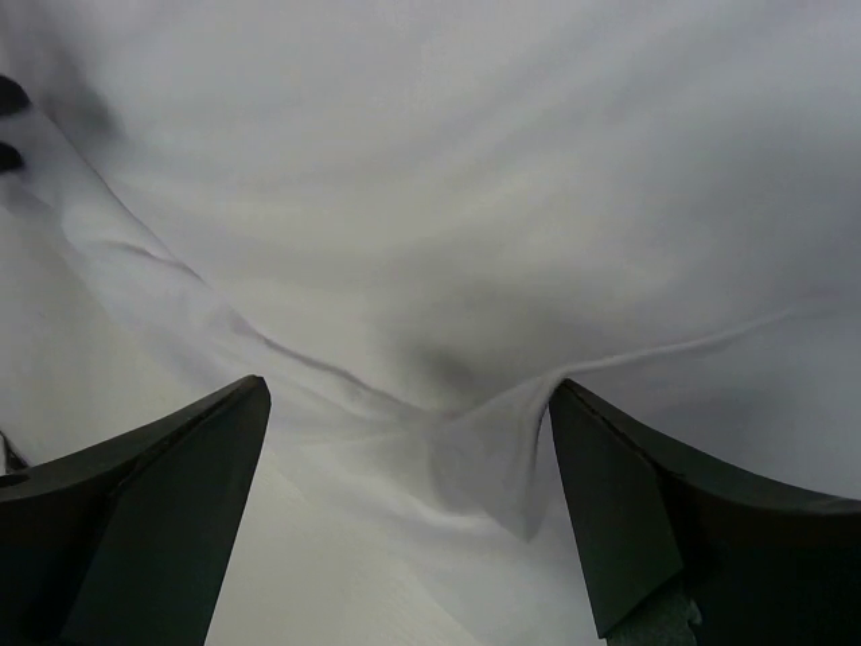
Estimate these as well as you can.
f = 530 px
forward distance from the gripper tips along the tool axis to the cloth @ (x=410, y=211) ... 7.4 cm
